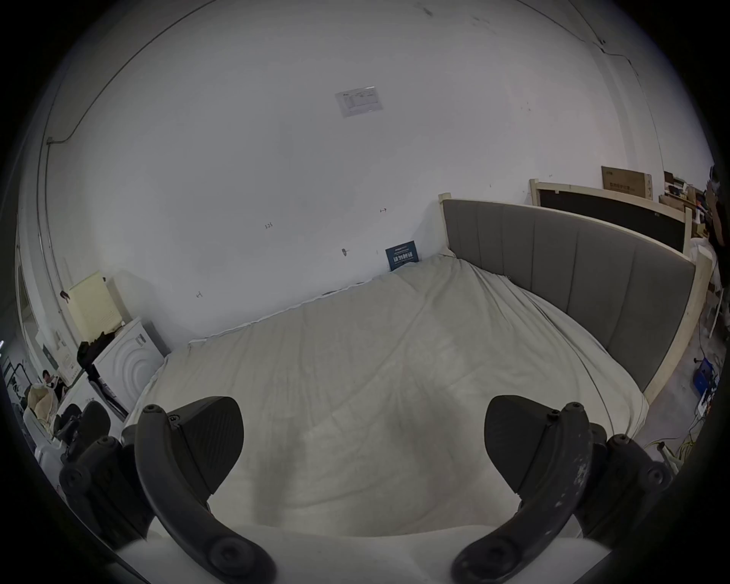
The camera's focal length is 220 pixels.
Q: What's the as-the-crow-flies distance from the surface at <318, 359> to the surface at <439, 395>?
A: 40.8 cm
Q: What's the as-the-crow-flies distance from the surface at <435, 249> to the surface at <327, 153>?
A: 82.2 cm
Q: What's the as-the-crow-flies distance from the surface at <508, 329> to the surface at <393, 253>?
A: 81.1 cm
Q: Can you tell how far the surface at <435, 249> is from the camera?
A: 124.2 cm
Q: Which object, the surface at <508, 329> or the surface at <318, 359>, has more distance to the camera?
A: the surface at <318, 359>
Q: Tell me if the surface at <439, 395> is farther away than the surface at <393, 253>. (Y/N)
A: N
